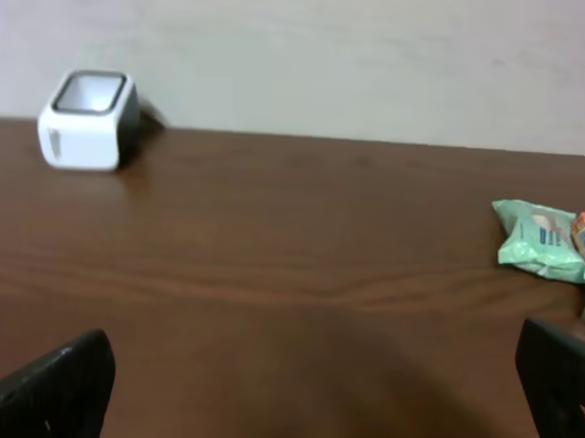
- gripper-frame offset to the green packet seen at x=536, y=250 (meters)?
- right 0.205 metres; down 0.103 metres; forward 0.240 metres
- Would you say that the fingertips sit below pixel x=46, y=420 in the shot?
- no
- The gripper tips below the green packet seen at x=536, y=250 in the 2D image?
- yes
